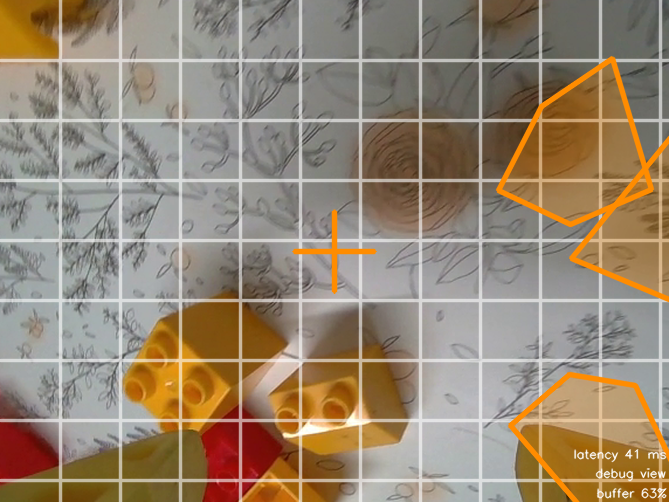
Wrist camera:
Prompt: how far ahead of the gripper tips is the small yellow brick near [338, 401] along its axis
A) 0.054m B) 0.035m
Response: B) 0.035m

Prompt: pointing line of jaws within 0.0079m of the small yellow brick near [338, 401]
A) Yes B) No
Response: B) No

